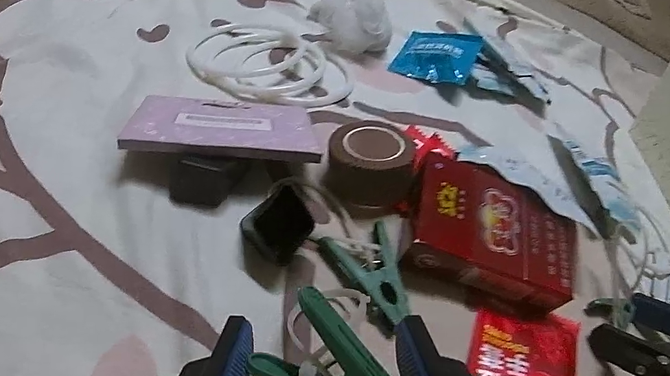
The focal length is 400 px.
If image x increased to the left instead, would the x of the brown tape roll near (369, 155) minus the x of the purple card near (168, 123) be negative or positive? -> negative
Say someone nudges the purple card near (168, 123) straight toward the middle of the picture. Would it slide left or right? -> right
